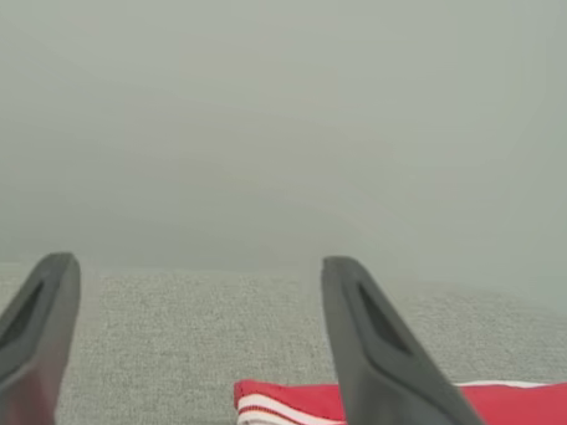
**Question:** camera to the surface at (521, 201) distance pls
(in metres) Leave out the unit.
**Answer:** 0.763

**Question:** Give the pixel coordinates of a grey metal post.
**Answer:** can't see any grey metal post

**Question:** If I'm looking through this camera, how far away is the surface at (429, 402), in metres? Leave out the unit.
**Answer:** 0.081

